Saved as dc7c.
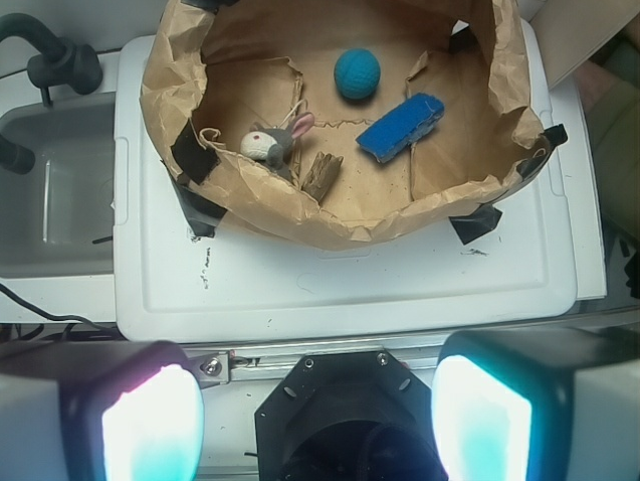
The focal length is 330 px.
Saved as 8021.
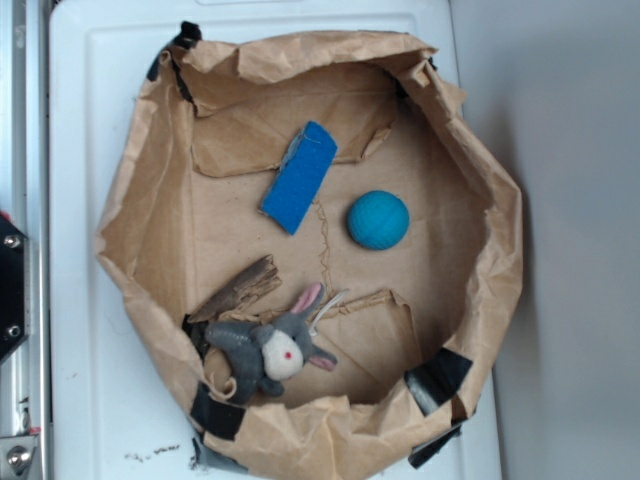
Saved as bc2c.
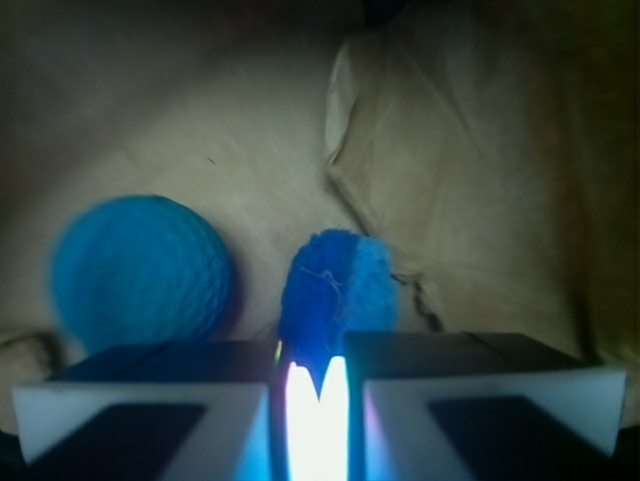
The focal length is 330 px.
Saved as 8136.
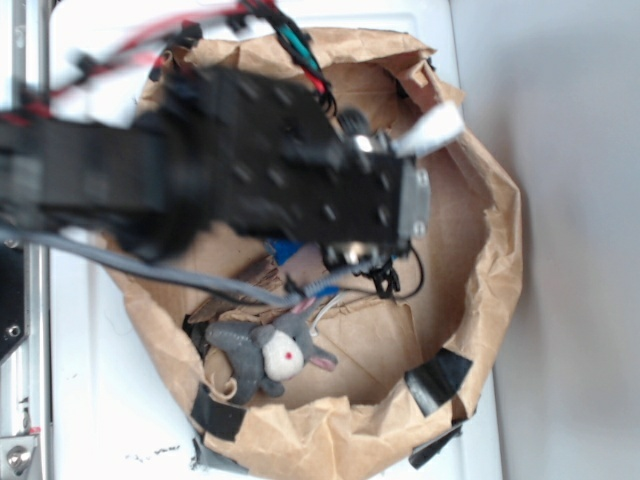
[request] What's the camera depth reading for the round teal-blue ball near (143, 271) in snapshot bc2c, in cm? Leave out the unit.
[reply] 6.9
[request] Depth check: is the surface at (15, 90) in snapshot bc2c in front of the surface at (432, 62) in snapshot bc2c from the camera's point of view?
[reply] yes
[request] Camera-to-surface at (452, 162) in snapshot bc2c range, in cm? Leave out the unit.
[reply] 11.4
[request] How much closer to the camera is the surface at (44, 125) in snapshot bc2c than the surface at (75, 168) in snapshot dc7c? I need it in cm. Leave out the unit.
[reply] 22.7
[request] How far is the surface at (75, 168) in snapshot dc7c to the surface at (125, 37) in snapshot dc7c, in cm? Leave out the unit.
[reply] 14.2
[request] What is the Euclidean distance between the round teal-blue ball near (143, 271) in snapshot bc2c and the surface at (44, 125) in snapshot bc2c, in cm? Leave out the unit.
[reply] 5.6
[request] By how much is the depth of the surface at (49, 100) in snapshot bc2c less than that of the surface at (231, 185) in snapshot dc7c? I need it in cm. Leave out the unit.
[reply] 10.3
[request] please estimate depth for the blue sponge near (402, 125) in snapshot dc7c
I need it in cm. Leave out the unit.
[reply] 27.6
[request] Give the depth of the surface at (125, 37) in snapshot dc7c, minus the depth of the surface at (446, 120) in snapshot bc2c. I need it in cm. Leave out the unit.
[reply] 19.6
